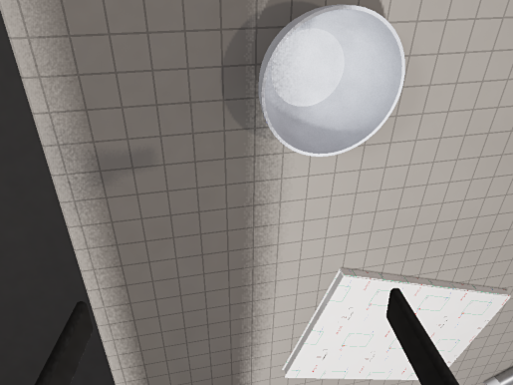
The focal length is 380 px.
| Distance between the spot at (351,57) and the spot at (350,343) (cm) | 32.4 |
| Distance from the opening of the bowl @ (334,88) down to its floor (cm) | 4.6 |
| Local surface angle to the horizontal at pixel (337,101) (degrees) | 58 |
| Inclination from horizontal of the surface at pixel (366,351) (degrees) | 0 |
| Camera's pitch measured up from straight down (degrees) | 35 |
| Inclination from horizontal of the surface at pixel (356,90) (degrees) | 62 |
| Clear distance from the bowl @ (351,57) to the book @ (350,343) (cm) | 16.6 |
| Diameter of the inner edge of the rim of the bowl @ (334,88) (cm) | 8.7 |
